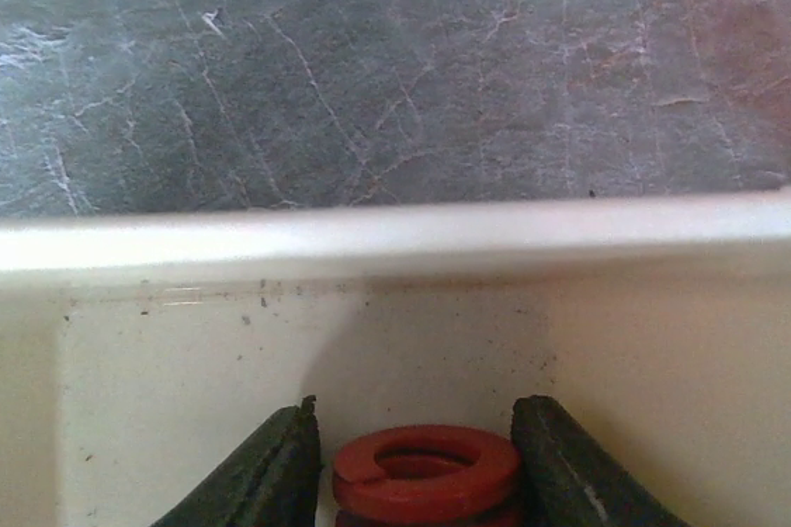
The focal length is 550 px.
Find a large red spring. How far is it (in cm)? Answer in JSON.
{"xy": [426, 493], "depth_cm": 7.8}
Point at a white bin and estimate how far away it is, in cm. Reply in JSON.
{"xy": [127, 346], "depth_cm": 9.6}
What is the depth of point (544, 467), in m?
0.072
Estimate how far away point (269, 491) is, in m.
0.066
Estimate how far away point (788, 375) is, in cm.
11.3
